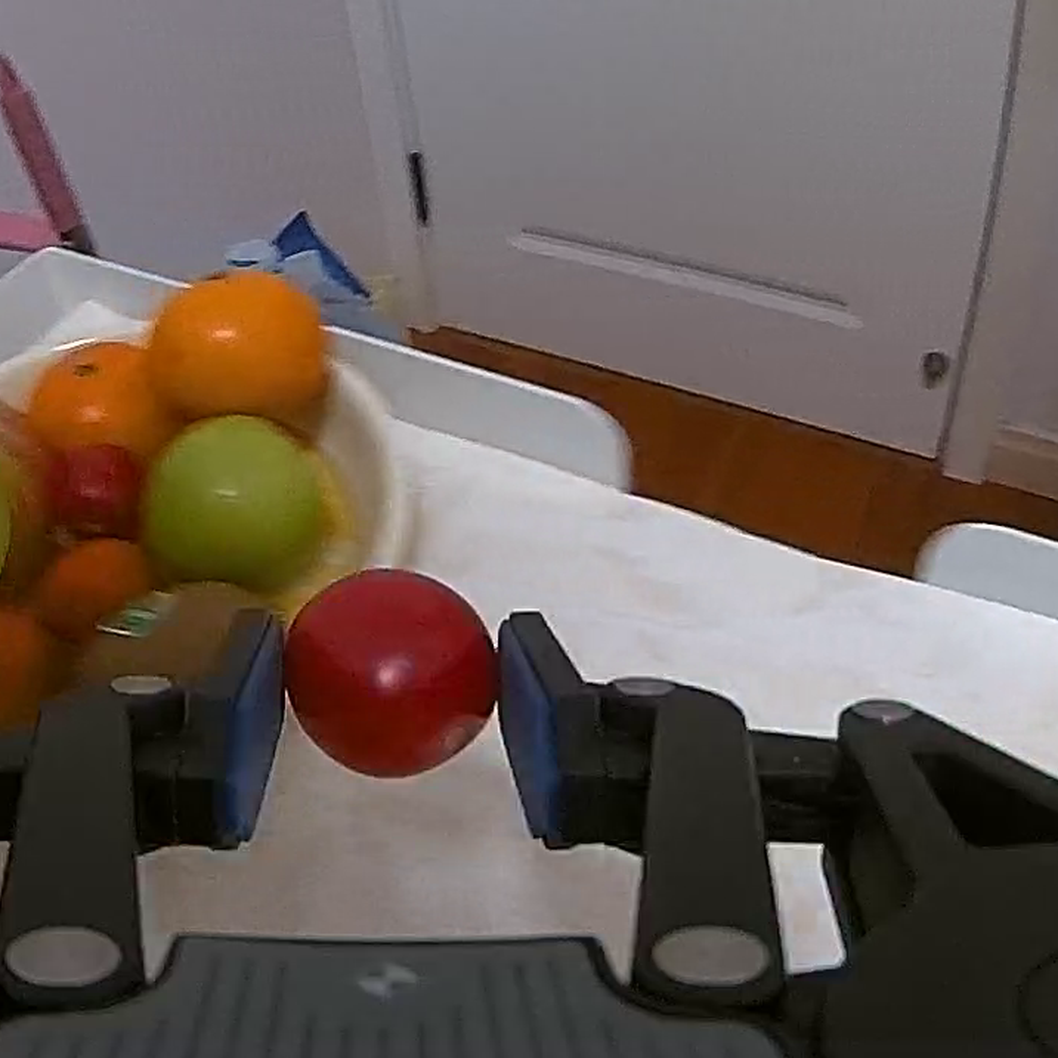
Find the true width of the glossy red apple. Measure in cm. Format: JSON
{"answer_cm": 2.7}

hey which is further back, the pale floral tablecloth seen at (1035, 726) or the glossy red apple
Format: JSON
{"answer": "pale floral tablecloth"}

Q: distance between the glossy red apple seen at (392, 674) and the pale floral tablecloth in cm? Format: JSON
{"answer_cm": 23.6}

